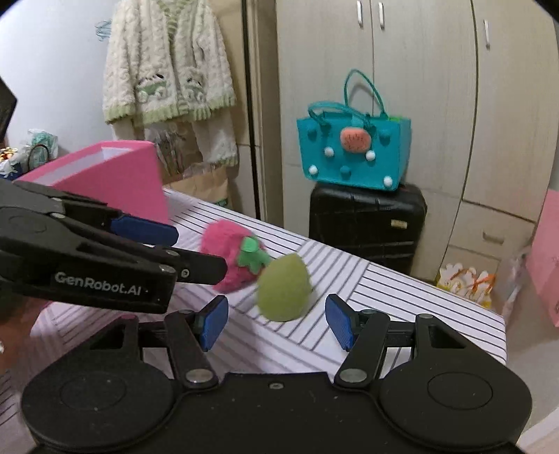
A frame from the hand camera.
depth reading for the striped tablecloth at pixel (384, 300) = 20.1 cm.
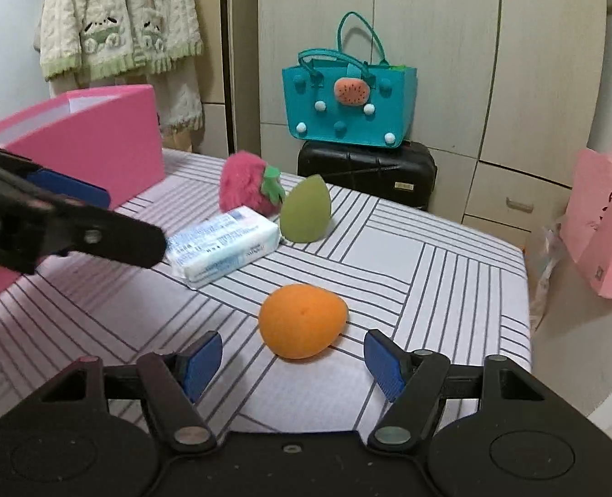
depth reading for the orange sponge at pixel (302, 320) = 16.6 cm.
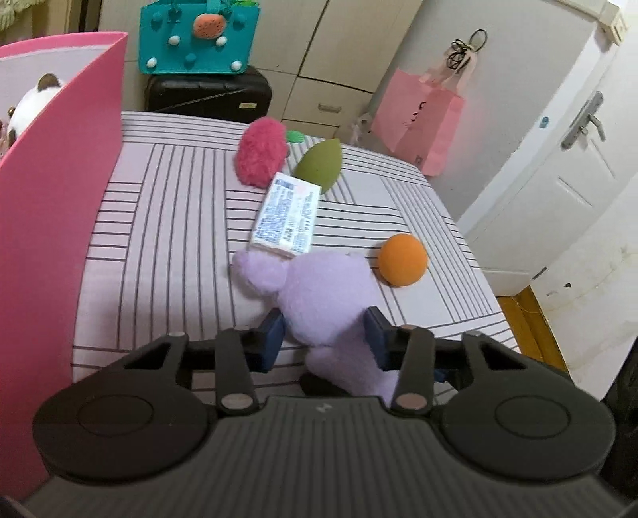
depth reading for the green teardrop sponge at pixel (319, 163) = 26.1 cm.
